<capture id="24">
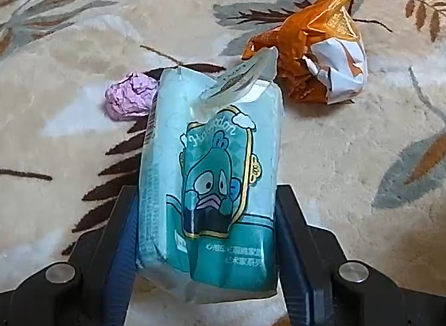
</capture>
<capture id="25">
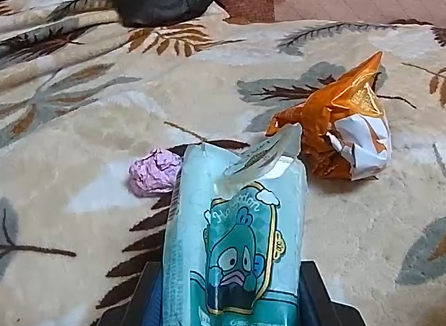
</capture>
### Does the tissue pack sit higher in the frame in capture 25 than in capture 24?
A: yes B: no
B

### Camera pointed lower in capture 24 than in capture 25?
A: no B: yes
B

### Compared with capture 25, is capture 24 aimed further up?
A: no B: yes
A

